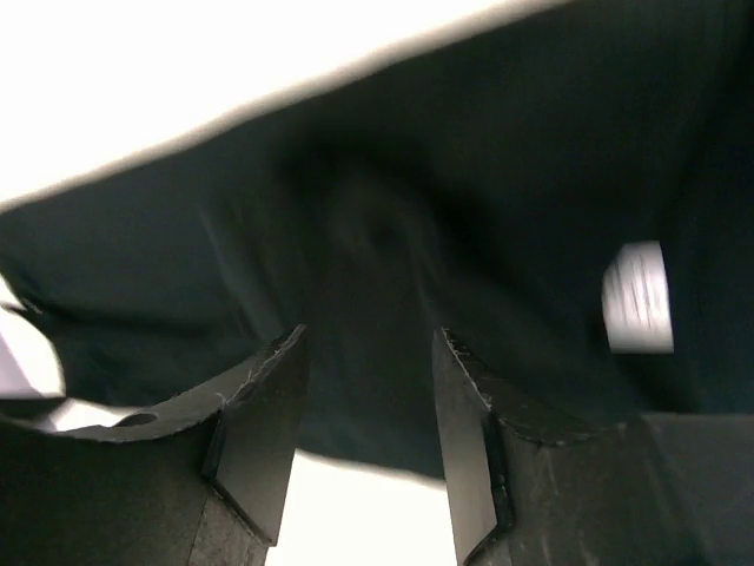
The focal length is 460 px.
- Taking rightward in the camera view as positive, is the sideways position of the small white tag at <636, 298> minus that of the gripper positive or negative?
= positive
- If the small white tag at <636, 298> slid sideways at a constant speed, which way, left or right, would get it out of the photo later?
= left
